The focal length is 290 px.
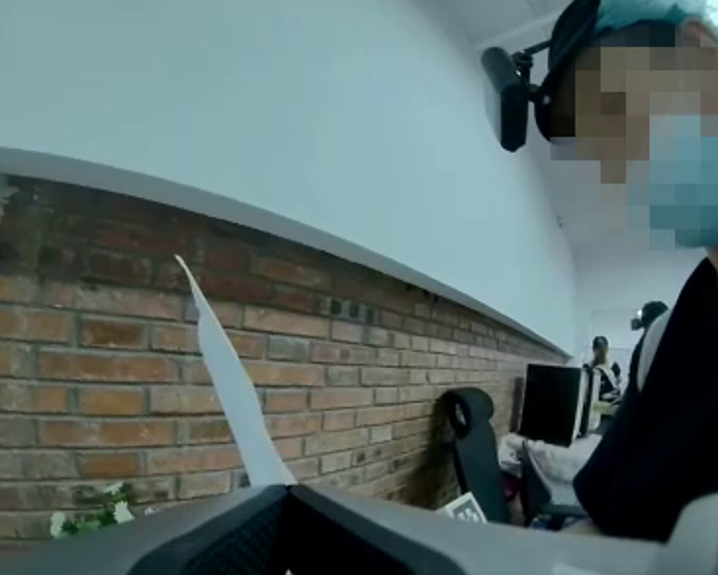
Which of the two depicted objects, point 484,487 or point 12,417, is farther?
point 484,487

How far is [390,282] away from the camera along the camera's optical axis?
924 millimetres

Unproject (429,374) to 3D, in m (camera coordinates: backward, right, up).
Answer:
(-1.056, 0.261, -0.305)

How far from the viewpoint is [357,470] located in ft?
2.459

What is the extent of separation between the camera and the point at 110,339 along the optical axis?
36.3cm

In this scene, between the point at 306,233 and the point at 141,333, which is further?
the point at 306,233

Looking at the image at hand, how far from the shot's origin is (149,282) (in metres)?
0.426

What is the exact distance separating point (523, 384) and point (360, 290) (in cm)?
188.1

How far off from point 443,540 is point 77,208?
58.8 centimetres

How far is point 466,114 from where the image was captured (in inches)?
47.43

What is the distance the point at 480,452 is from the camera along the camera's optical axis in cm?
99.9

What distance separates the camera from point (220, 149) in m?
0.402

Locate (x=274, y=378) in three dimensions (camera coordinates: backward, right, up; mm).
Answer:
(-593, -175, -195)

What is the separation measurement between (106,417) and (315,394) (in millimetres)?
458

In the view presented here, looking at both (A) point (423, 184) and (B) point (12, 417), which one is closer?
(B) point (12, 417)

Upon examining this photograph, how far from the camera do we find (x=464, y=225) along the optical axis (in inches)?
39.81

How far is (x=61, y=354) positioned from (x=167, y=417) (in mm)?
215

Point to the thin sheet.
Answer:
(233, 396)
